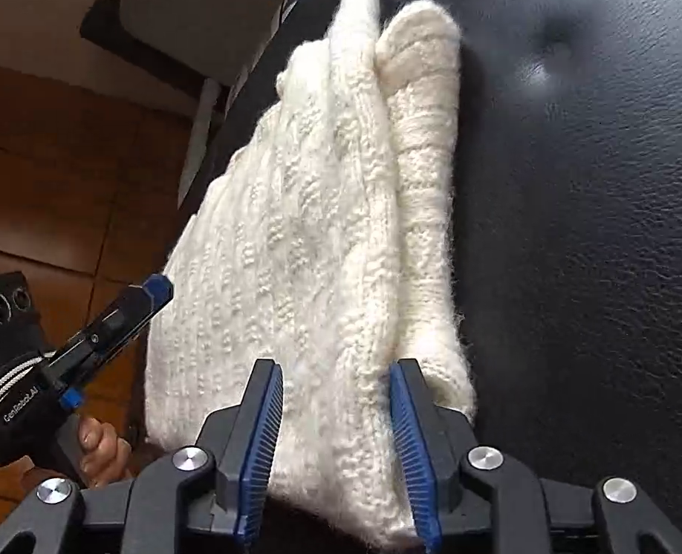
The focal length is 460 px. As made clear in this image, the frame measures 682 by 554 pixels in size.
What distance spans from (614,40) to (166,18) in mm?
1268

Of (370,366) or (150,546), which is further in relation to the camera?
(370,366)

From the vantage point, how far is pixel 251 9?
0.976 meters

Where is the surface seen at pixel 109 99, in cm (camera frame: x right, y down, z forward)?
(-93.9, -70.7, 157.9)

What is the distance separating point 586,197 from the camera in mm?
106

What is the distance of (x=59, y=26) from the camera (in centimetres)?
120.7

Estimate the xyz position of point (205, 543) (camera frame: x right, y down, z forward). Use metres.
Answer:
(-0.023, 0.048, 0.068)

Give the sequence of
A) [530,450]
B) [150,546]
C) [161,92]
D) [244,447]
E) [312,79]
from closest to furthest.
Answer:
[150,546], [244,447], [530,450], [312,79], [161,92]

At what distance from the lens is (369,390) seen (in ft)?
0.408

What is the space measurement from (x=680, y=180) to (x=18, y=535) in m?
0.149

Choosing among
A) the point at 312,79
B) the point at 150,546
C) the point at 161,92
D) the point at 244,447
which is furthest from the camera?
the point at 161,92

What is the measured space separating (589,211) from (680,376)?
0.161ft

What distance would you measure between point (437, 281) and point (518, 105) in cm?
6.4

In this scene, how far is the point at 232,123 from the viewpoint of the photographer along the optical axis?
58.7cm

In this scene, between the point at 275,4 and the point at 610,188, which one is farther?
the point at 275,4

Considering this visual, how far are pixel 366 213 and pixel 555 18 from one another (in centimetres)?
9.4

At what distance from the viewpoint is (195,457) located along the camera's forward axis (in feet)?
0.265

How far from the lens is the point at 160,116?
5.551 feet

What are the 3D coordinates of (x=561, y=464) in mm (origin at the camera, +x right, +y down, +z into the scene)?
(54, 47, 97)

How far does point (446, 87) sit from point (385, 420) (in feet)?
0.388

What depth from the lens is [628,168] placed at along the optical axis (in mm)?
95

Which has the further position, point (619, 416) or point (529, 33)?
point (529, 33)

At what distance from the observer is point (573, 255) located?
0.108 metres
